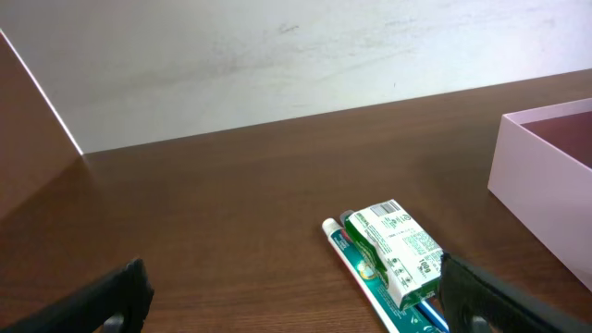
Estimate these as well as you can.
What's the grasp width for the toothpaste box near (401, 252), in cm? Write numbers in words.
Five centimetres

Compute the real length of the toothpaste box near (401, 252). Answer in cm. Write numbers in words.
Nine centimetres

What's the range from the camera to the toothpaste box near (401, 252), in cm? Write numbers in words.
Twenty-four centimetres

